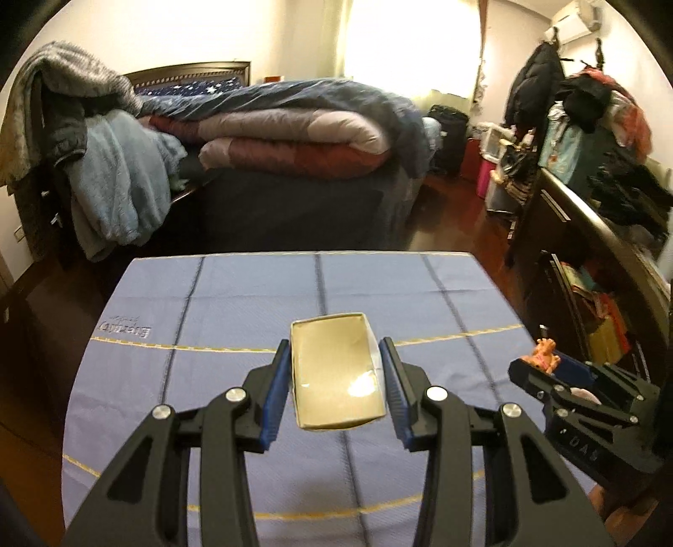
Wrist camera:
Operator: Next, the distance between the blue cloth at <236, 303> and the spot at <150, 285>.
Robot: roughly 139 mm
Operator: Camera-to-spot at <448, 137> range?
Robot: roughly 2164 mm
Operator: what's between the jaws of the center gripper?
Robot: It's holding a small gold-coloured box.
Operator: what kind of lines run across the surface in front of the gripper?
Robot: It has yellow lines running across it and dark lines running away from the camera.
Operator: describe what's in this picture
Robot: A black gripper holds a small box over a blue-grey covered surface in a cluttered bedroom, with a bed piled with bedding behind, clothes heaped on the right, and a second black gripper-like device with an orange figure near it at the right edge.
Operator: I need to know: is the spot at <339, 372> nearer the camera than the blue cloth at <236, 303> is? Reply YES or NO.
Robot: YES
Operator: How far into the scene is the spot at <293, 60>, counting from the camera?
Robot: roughly 2337 mm
